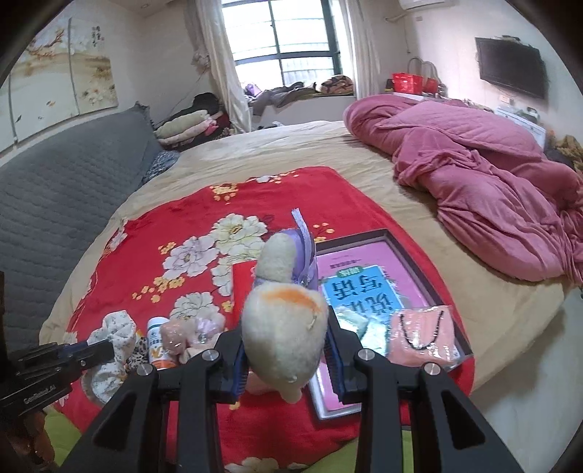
> Ranking the purple bow at (305, 254) and the pink book at (368, 269) by distance from the camera, which comes out farther?
the pink book
> please estimate depth for point (340, 77)
Answer in centimeters. A rough figure will do.
224 cm
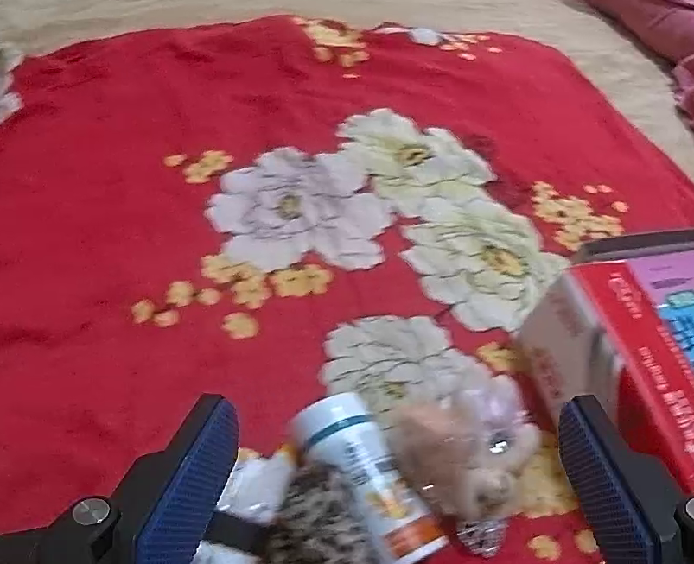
> Ranking the red floral blanket at (66, 222) and the red rectangular tissue pack at (630, 377) by distance from the camera, which comes out farther?
the red floral blanket
> please estimate depth for point (299, 322)
Answer in centimeters. A rough figure will do.
39 cm
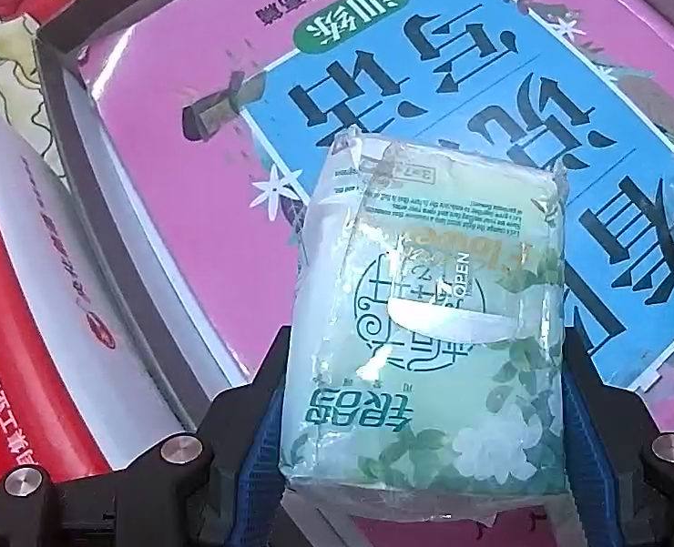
> Ranking point (239, 528) and the green tissue pack at (431, 328) by distance from the camera, which comes out farther?
the green tissue pack at (431, 328)
> please estimate depth for point (301, 481)
Answer in centimeters. A rough figure will do.
10 cm
